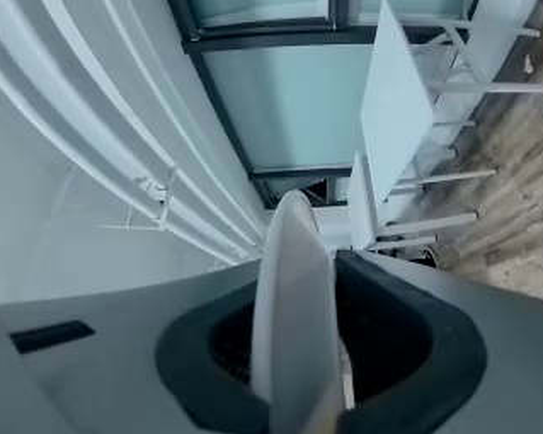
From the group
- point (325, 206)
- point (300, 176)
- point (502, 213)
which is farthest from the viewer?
point (325, 206)

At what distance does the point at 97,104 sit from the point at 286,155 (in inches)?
70.84

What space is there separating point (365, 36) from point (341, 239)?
10.492 ft

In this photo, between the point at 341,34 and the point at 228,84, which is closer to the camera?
the point at 341,34

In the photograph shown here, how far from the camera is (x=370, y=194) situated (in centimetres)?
153.1

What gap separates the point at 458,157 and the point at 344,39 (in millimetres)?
1154

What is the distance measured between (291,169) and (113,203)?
1988 millimetres

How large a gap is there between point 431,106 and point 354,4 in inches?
37.19

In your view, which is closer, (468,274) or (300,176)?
(468,274)

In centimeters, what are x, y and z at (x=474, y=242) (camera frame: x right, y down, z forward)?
(130.8, 25.9, 144.2)

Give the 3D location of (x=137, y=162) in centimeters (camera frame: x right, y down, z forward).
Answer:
(-75.6, -26.3, 139.2)

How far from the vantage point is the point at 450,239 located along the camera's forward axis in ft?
5.818

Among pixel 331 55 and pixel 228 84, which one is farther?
pixel 228 84

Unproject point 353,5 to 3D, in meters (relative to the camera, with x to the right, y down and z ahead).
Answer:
(0.391, -1.066, 0.971)

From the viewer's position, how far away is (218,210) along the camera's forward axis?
2.707m

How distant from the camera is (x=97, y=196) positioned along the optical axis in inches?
99.27

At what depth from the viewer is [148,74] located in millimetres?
1162

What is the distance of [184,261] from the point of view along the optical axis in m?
4.398

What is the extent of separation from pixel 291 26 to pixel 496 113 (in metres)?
1.237

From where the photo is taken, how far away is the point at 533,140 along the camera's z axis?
764 mm

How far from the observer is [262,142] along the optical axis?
230.9 cm

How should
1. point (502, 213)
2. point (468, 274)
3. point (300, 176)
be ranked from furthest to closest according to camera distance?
point (300, 176) → point (468, 274) → point (502, 213)

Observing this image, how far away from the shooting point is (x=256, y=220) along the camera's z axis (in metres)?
3.477
